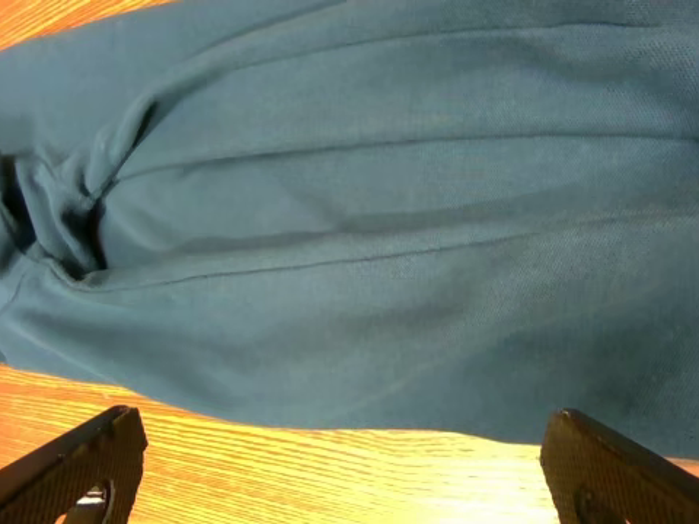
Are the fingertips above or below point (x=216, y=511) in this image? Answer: The fingertips appear above point (x=216, y=511) in the image.
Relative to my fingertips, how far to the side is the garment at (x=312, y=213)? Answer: It comes to 1.8 centimeters to the left.
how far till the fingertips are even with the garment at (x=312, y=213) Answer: 17.7 centimeters in the pointing direction.
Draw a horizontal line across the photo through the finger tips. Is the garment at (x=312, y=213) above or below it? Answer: The garment at (x=312, y=213) appears above the finger tips in the photo.
